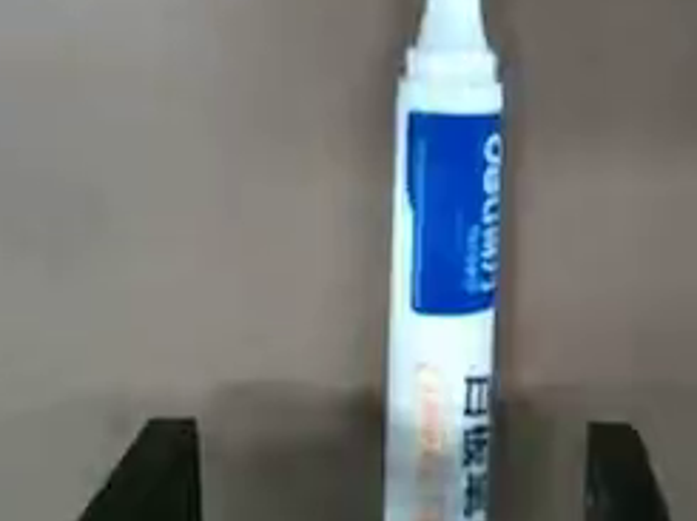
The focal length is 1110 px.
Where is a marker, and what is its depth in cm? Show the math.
Position in the image: (445, 325)
Edges: (389, 334), (497, 338)
Size in the image = √((497 − 389)² + (338 − 334)²) = 108 px
True size ≈ 1.5 cm
Distance from the camera = focal length × true size ÷ size in the image = 1110 × 1.5 ÷ 108 = 15.4 cm
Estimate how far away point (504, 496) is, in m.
0.167
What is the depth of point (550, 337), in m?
0.166
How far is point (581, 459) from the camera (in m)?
0.168
